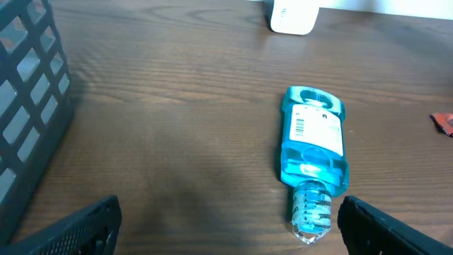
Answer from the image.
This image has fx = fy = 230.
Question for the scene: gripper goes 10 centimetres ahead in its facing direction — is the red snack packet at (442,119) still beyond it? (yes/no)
Yes.
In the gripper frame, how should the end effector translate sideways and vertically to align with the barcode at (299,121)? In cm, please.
7.9 right; 3.2 down
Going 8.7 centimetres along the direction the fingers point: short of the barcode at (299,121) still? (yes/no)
Yes.
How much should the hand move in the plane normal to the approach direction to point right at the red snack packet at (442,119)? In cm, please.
31.4 right; 6.4 down
